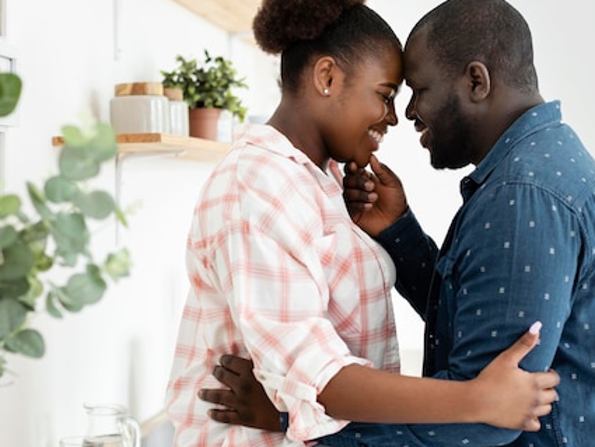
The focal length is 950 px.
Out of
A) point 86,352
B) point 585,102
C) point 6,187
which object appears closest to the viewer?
point 6,187

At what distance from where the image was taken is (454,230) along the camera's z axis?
149cm

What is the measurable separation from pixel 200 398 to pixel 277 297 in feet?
0.78

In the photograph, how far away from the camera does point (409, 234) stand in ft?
5.73

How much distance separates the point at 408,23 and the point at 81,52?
2.06m

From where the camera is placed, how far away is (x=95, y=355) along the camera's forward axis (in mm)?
1975

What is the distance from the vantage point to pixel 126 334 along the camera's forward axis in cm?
216

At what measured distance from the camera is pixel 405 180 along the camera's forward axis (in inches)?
146

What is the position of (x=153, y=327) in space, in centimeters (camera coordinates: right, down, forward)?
(-36, 26, 234)

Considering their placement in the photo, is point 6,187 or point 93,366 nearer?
point 6,187

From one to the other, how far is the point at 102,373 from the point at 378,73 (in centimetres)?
92

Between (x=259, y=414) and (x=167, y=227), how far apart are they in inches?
46.7

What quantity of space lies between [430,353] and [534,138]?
0.38 metres

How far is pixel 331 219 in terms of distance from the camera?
1.47 m

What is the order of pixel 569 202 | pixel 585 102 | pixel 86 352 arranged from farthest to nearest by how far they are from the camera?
pixel 585 102 > pixel 86 352 > pixel 569 202

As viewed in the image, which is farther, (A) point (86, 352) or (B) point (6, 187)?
(A) point (86, 352)

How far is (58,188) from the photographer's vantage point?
85 centimetres

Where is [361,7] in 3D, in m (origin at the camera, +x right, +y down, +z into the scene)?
(0.11, -0.35, 1.56)

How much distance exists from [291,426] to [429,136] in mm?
555

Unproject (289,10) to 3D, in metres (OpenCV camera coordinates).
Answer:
(-0.01, -0.35, 1.56)

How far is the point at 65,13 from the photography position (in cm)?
182

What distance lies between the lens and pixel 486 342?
4.30 ft

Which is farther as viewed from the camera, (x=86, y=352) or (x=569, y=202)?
(x=86, y=352)
